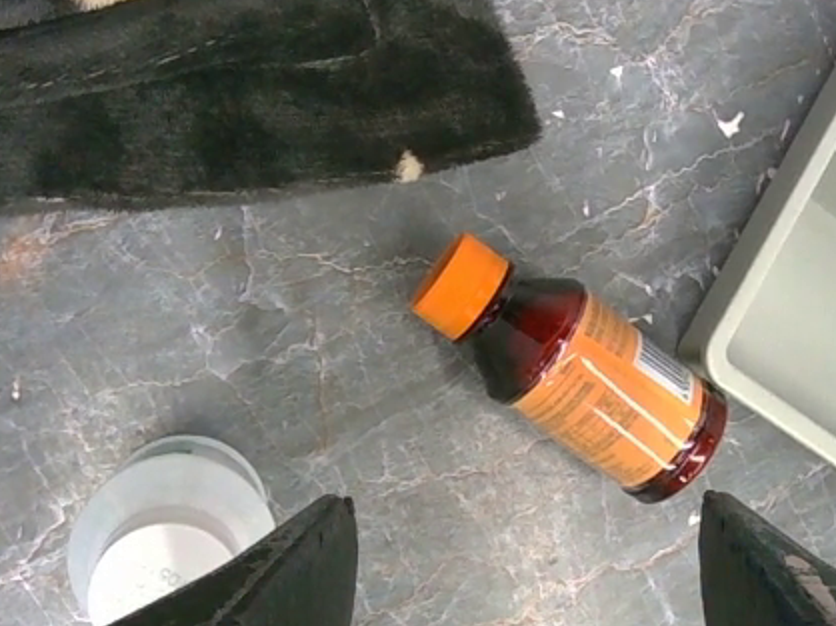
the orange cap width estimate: 0.02 m
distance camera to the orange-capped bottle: 0.25 m
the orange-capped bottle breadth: 0.04 m
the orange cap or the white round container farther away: the orange cap
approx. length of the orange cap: 0.03 m
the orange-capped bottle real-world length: 0.10 m
